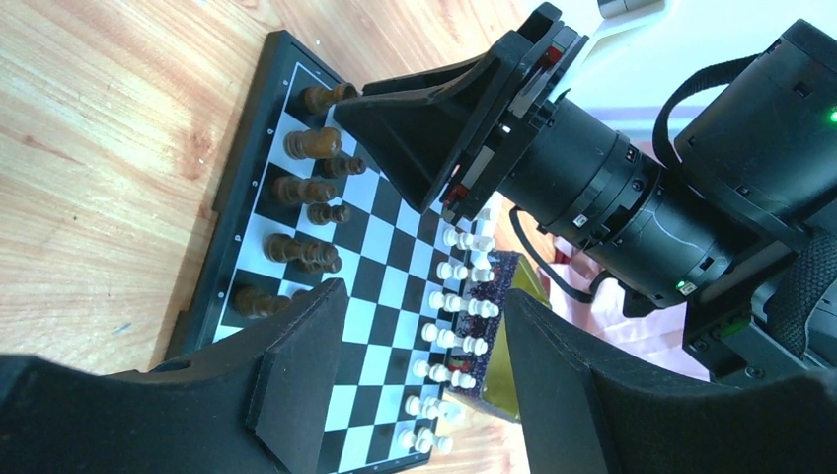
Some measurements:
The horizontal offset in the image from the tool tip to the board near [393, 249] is 3 cm left.
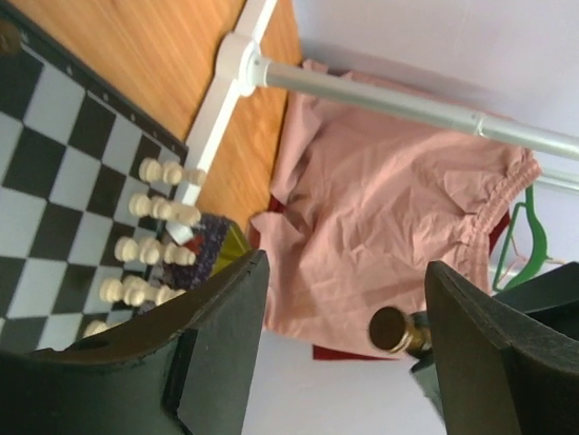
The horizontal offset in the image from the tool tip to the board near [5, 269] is 17 cm left.
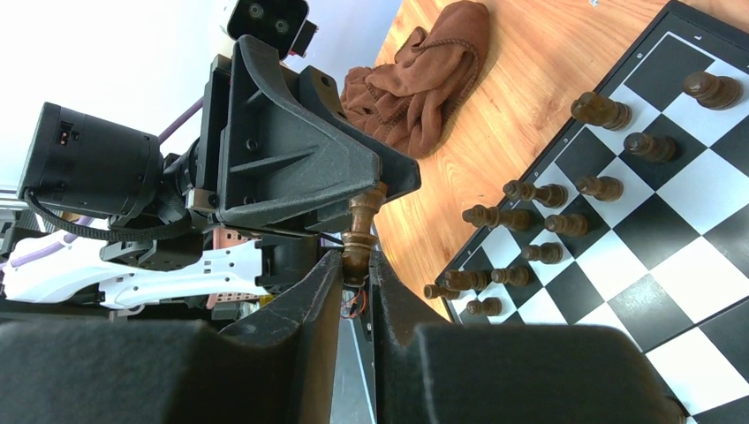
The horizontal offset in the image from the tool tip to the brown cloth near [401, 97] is 4 cm right.
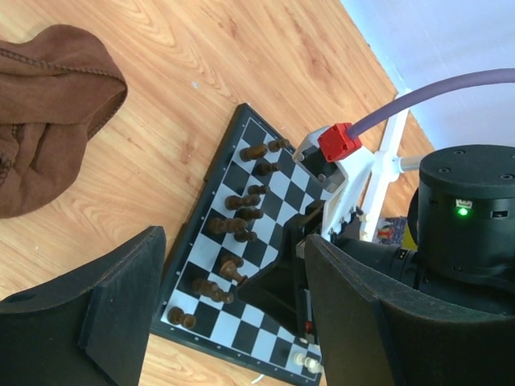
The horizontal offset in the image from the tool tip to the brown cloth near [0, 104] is 17 cm left.
